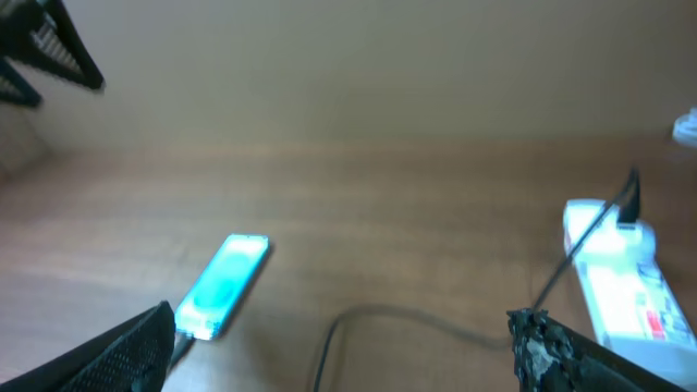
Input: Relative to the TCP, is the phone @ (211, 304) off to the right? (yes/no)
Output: no
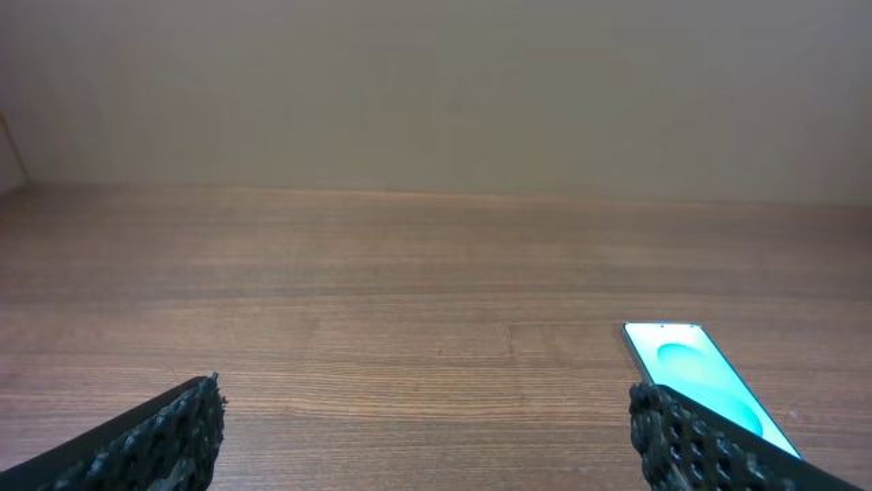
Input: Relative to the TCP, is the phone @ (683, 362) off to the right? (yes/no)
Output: yes
